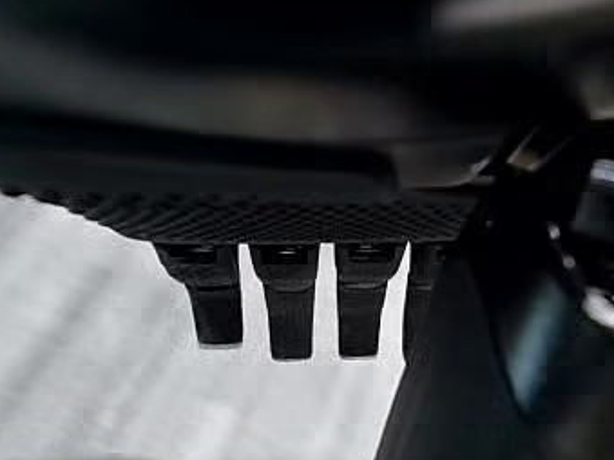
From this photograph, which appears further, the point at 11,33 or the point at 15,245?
the point at 15,245

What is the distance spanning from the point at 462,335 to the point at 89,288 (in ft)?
2.300

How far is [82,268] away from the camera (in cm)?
71.1

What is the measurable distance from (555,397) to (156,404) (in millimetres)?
664

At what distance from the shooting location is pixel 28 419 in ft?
2.037

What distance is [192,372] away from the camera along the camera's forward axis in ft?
2.239

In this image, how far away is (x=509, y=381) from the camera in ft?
0.192

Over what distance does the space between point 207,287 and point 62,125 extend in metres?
0.084

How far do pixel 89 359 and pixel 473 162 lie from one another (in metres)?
0.680

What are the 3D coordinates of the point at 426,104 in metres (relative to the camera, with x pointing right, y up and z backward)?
(0.013, 0.013, -0.059)

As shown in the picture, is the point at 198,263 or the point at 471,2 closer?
the point at 471,2

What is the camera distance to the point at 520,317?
5.9 cm

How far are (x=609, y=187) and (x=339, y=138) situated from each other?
3.0 centimetres

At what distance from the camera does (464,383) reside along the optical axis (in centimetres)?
6.5

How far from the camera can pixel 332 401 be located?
70.5cm

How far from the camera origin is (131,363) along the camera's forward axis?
671mm

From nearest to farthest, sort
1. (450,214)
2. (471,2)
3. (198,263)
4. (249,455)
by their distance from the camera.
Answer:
(471,2), (450,214), (198,263), (249,455)

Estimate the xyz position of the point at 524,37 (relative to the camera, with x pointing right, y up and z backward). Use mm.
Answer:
(21, 18, -54)

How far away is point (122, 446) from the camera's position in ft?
2.054

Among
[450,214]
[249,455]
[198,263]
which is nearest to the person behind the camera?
[450,214]

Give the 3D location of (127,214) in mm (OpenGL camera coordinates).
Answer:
(-27, 2, -85)

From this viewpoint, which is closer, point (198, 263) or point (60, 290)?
point (198, 263)

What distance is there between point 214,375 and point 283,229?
2.082ft
